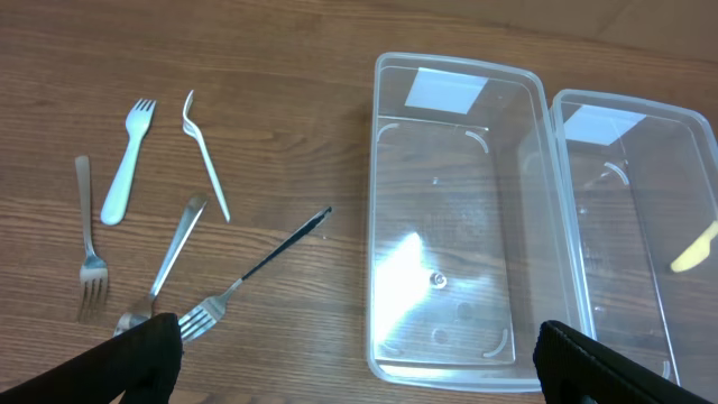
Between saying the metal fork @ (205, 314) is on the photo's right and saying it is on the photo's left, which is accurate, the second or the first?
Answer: The second
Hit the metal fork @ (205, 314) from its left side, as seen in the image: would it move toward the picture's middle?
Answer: Yes
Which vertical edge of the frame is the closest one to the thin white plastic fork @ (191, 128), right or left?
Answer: Left
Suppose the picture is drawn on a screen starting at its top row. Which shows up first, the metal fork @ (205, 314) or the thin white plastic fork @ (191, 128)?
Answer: The thin white plastic fork
